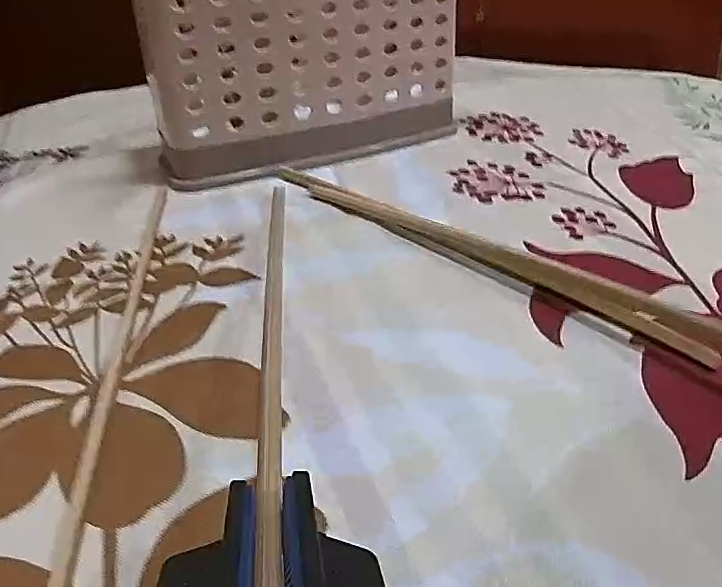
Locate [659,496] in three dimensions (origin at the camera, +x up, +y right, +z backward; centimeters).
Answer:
(-5.9, 9.4, -16.6)

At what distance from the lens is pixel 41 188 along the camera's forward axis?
0.34 m

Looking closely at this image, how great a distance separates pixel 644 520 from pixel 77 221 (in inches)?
11.77

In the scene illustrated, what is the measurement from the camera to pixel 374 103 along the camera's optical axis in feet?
1.14

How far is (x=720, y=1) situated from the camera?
626 millimetres

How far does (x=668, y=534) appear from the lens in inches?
6.08

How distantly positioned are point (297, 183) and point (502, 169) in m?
0.12

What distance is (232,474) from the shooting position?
0.573 feet

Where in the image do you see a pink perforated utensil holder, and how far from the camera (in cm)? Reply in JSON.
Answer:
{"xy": [296, 60], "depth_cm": 31.3}

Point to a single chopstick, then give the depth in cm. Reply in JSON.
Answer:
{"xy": [274, 326], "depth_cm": 21.2}

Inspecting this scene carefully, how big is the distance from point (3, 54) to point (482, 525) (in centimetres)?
101.3

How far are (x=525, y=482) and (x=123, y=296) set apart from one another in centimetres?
17.8

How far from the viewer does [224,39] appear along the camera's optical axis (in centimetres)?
28.9

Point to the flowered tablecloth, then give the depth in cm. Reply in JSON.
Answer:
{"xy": [461, 475], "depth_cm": 17.5}

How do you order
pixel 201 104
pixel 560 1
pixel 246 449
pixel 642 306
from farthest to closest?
pixel 560 1
pixel 201 104
pixel 642 306
pixel 246 449

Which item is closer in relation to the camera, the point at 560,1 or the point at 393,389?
the point at 393,389

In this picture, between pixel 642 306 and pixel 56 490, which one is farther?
pixel 642 306

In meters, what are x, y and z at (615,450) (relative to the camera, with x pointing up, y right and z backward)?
(-0.048, 0.084, -0.182)

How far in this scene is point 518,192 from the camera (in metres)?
0.32

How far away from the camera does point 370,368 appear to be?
0.21m
